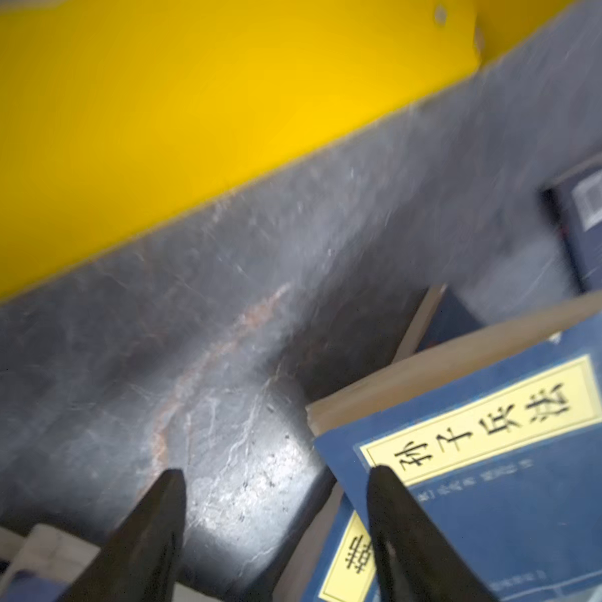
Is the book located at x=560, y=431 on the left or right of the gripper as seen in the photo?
Right, as far as I can tell.
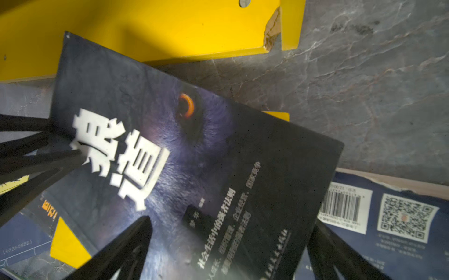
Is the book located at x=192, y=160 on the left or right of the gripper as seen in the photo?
Left, as far as I can tell.
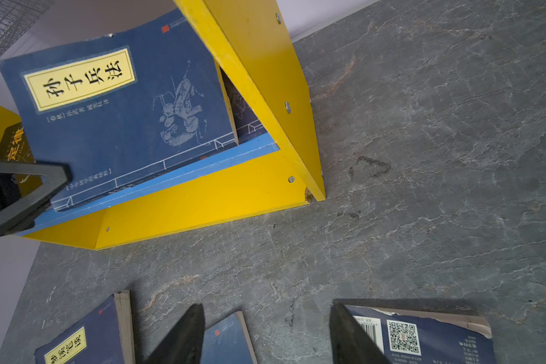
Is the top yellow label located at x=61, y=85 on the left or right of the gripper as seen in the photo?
Left, as far as I can tell.
